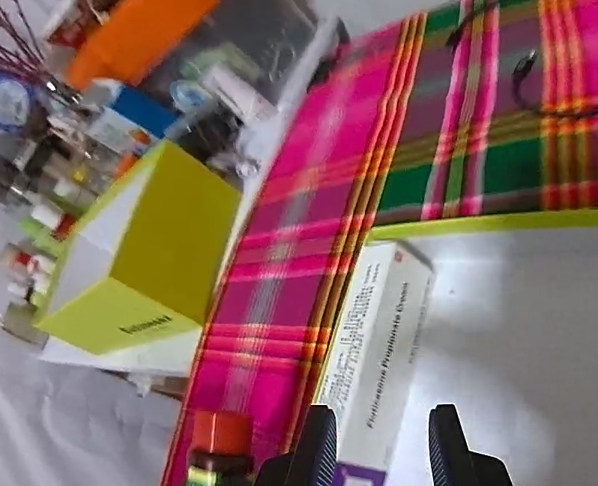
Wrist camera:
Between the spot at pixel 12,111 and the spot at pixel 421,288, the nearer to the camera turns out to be the spot at pixel 421,288.
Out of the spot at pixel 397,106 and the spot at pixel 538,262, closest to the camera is the spot at pixel 538,262.
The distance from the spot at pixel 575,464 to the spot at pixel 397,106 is 28.9 centimetres.
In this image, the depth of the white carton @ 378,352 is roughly 19.9 centimetres.
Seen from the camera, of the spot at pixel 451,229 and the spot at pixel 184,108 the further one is the spot at pixel 184,108.
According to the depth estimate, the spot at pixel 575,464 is 13.7 centimetres from the camera.
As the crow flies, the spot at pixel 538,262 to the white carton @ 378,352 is 8.5 centimetres.
